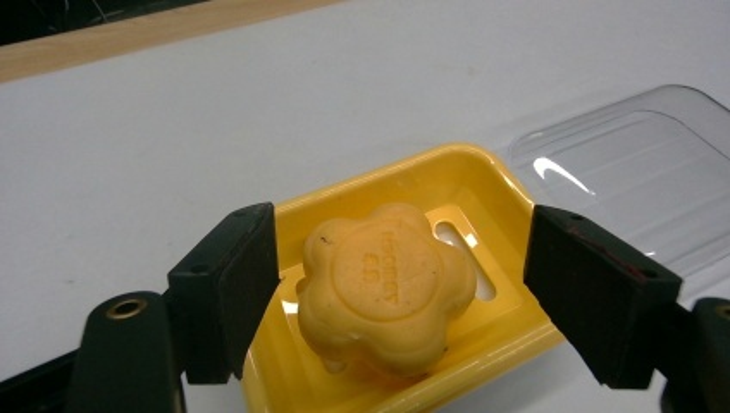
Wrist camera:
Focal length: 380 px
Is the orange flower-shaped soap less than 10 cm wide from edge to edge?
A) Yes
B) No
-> A
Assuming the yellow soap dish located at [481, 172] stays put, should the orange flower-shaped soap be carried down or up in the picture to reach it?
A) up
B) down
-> A
